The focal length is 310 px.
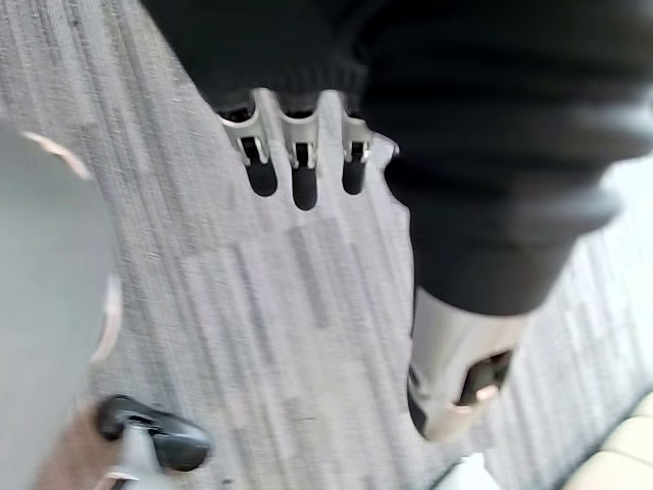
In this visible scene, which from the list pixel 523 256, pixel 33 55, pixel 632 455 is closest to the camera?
pixel 523 256

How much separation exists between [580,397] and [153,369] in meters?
1.225

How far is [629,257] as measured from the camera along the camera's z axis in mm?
1236

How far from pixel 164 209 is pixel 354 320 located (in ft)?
1.343

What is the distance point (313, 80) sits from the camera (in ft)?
0.246

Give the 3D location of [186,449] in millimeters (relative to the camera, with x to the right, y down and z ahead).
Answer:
(-243, 317, 505)

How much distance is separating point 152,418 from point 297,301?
0.295 meters

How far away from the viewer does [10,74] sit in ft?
1.467

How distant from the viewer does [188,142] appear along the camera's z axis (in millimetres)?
539

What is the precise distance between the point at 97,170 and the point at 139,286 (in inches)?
7.49

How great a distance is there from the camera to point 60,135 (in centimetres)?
46.8

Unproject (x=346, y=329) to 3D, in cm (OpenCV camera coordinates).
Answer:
(2.2, 15.4, 63.7)

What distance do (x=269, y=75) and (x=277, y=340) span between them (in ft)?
1.819

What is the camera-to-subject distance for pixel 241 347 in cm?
55.8

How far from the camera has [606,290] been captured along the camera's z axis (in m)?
1.137

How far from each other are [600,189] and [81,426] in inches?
25.07

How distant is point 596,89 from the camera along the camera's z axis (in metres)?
0.044

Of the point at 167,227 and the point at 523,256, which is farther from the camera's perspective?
the point at 167,227

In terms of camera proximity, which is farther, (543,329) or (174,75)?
(543,329)

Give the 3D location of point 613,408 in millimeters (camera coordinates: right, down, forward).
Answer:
(988, 548, 1096)

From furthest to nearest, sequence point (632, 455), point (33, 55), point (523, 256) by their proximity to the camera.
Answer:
point (632, 455) → point (33, 55) → point (523, 256)

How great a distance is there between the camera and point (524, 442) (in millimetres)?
861
